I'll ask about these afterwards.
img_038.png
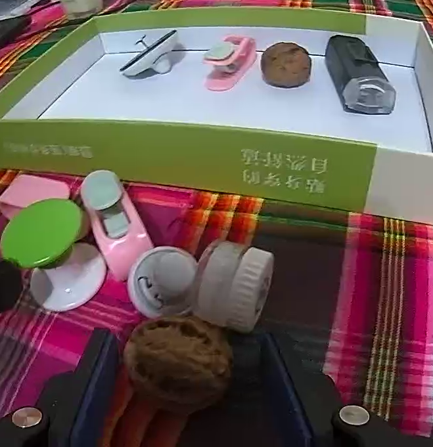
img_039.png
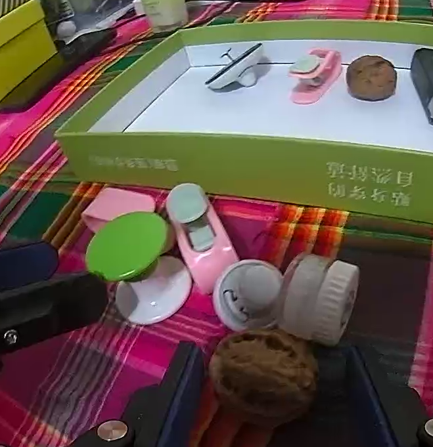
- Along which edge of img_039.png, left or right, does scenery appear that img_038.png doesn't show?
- Left.
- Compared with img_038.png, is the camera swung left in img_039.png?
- Yes.
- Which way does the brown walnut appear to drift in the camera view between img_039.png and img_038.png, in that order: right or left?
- Left.
